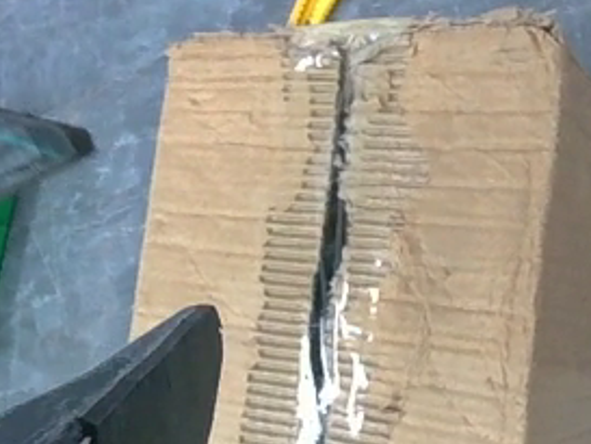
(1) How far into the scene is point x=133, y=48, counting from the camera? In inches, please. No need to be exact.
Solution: Around 24 in
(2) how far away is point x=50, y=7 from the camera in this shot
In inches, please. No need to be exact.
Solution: Around 26 in
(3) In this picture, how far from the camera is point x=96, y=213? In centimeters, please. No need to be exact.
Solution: Around 60 cm
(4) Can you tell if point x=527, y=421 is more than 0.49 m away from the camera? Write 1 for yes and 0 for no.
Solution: 0
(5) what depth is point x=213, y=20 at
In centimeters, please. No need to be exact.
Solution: Around 57 cm
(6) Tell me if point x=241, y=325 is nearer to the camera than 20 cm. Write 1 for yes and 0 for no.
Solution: 0
